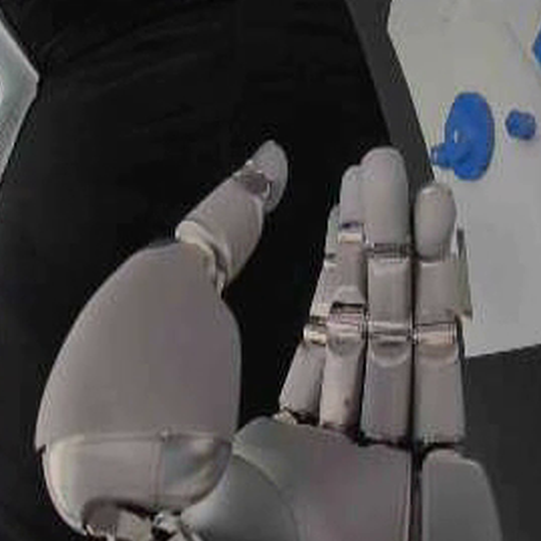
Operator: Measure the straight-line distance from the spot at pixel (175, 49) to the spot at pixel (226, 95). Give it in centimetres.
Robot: Close to 39.2 centimeters.
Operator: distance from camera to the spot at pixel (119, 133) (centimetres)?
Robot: Roughly 98.4 centimeters from the viewpoint.
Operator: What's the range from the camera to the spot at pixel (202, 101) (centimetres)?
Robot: 92.6 centimeters.
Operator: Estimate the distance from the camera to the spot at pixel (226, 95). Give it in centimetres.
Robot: Looks like 90.4 centimeters.
